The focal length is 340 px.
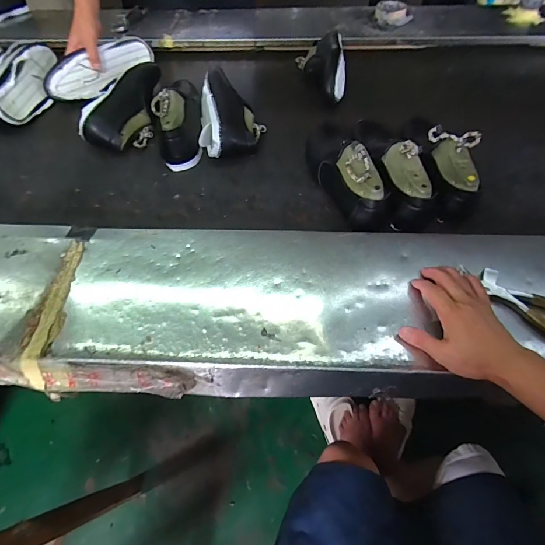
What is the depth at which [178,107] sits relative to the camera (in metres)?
0.673

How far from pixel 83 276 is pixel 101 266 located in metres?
0.030

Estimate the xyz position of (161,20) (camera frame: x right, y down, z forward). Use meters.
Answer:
(-0.337, -0.768, 1.028)

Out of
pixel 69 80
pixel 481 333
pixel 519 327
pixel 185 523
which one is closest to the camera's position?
pixel 481 333

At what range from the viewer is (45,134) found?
780 millimetres

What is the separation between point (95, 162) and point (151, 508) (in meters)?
0.911

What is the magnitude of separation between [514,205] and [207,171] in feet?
2.034

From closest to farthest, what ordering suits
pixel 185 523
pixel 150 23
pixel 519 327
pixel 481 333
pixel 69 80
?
1. pixel 481 333
2. pixel 519 327
3. pixel 69 80
4. pixel 185 523
5. pixel 150 23

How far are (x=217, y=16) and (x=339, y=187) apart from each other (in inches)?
34.27

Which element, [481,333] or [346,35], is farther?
[346,35]

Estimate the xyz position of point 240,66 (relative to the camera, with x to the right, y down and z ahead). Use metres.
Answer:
(-0.095, -0.603, 0.985)

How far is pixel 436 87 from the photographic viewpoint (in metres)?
0.855

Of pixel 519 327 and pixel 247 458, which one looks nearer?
pixel 519 327

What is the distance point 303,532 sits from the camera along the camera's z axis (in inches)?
18.95

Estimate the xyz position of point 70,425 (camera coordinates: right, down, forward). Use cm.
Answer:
(-62.6, 47.4, 104.4)

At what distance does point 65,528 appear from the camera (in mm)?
681

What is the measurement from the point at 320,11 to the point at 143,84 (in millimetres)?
656

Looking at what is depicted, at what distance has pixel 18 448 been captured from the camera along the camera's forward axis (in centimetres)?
103.0

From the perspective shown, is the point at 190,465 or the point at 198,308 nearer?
the point at 198,308

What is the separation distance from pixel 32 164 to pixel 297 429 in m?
0.987

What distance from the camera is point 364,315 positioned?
1.530 ft

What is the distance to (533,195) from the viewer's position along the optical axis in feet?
2.091

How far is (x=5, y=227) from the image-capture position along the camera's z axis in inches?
22.67
